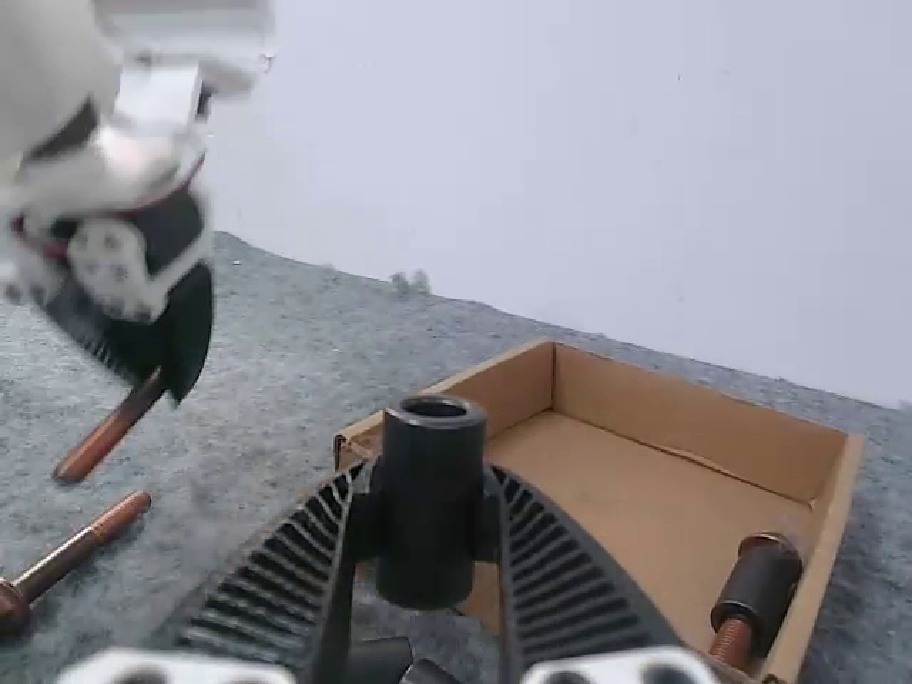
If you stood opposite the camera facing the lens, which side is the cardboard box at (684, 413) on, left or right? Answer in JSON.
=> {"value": "left"}
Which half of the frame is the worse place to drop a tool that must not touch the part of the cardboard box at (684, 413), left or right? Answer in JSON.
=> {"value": "right"}
